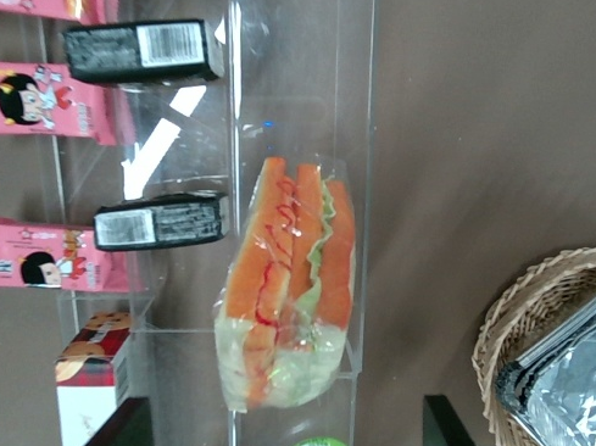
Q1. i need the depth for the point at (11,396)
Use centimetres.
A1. about 45.4 centimetres

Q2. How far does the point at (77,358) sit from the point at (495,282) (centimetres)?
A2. about 35.7 centimetres

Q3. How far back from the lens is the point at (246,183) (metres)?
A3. about 0.406 metres

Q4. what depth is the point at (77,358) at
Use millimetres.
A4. about 330 millimetres

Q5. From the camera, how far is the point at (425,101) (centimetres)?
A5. about 39.6 centimetres

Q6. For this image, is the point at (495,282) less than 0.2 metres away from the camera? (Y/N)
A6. N

